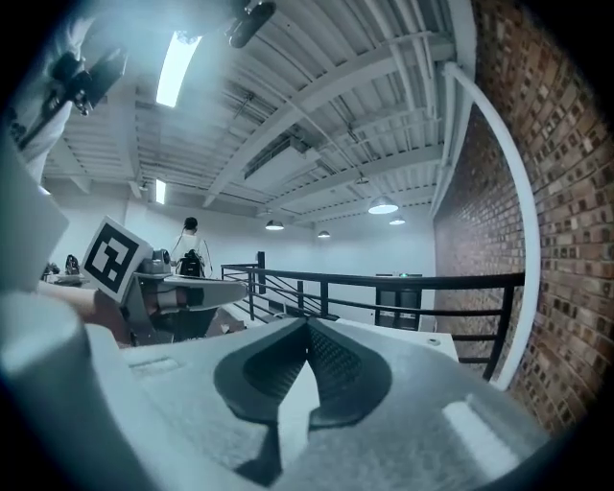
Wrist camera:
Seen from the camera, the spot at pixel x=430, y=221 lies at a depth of 14 feet.
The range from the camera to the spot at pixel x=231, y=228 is 15 feet.
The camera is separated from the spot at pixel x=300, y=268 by 20 feet.
